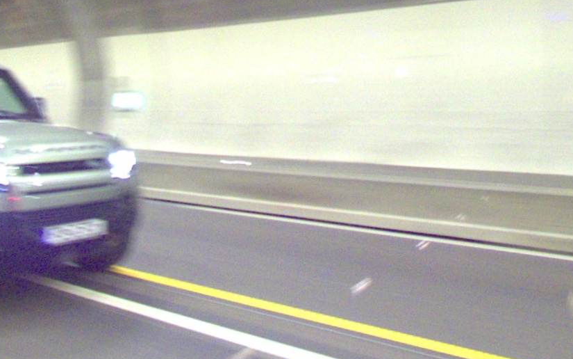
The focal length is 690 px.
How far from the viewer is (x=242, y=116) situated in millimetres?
15896

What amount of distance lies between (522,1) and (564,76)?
4.58ft

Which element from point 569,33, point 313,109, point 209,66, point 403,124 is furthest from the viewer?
point 209,66

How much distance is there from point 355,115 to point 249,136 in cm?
277

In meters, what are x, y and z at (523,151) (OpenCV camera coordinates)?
(3.99, -0.49, 12.16)

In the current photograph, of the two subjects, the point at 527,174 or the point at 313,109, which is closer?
the point at 527,174

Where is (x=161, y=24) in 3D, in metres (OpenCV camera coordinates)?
(-3.12, -3.74, 16.83)

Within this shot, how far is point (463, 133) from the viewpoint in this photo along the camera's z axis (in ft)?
41.9

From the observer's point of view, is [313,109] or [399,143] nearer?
[399,143]

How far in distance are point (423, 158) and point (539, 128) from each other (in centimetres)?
209

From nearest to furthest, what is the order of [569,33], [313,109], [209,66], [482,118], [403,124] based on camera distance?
[569,33], [482,118], [403,124], [313,109], [209,66]

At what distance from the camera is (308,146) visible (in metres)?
14.7

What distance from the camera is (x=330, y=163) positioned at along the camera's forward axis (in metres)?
14.3

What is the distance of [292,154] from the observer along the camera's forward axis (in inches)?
588

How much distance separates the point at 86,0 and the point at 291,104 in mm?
6837

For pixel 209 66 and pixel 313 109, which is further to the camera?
pixel 209 66

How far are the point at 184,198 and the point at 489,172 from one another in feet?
18.5

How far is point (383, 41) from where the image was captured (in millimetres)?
13518

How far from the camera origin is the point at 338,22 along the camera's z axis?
13946 millimetres

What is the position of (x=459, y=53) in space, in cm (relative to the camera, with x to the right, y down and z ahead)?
(312, -222, 1270)

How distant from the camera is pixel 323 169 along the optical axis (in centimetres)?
1437

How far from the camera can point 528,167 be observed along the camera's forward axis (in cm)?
1202

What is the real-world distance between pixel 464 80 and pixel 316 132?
3.31m
